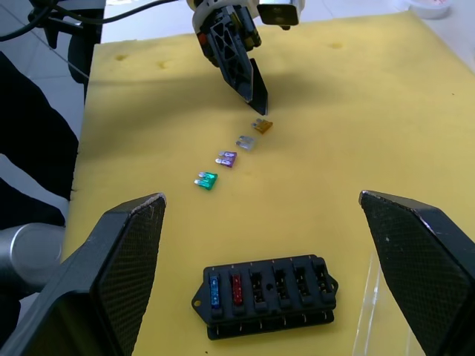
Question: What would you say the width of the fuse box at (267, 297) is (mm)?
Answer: Probably around 47mm.

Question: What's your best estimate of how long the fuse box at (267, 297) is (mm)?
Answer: 109mm.

